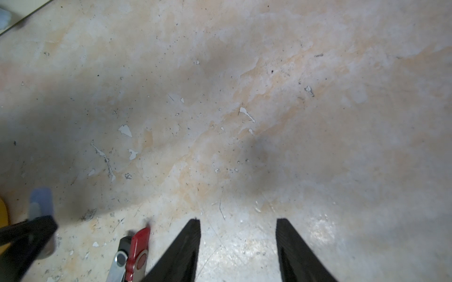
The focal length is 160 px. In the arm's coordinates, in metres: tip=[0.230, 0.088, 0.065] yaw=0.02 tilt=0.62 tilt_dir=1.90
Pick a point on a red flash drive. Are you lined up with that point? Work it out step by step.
Red flash drive: at (135, 265)
Spot straight below the gripper: (243, 202)
Offset right in the image ~ -0.102 m
Offset up in the image ~ -0.058 m
Image right, in the arm's axes = (cos(yaw), sin(yaw)) = (cos(0.02), sin(0.02)) = (1.000, 0.020)
Image up, in the arm's axes = (-sin(yaw), cos(yaw)) = (-0.020, 1.000)
Move = offset right * image right + offset up * image up = -0.102 * (1.000, 0.020) + (-0.058) * (-0.020, 1.000) = (-0.101, -0.060) m
New position = tip + move = (0.230, 0.088) + (-0.101, -0.060) = (0.129, 0.028) m
Length of the move = sqrt((-0.101)**2 + (-0.060)**2) = 0.117 m
Lined up (within 0.02 m)? 0.117 >= 0.02, so no
